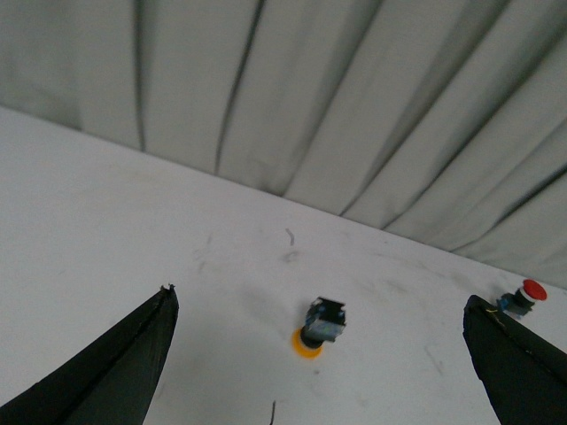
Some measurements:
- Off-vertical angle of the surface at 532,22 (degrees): 8
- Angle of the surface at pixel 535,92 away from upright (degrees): 2
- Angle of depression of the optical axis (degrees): 39
